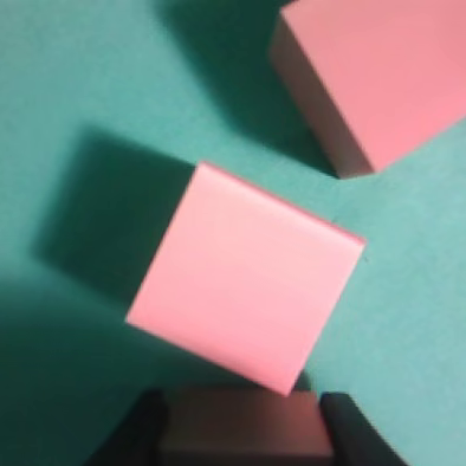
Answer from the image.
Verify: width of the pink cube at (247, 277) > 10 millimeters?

Yes

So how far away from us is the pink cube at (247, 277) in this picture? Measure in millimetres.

95 millimeters

